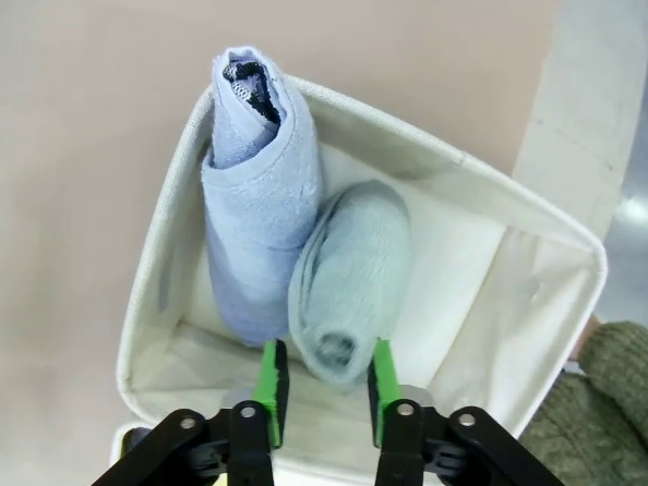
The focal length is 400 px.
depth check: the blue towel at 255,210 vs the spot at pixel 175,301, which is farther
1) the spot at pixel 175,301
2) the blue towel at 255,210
1)
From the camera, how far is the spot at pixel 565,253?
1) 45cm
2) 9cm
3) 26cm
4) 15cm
3)
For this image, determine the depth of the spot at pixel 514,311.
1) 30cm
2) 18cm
1)
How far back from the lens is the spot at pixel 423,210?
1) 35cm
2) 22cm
1)
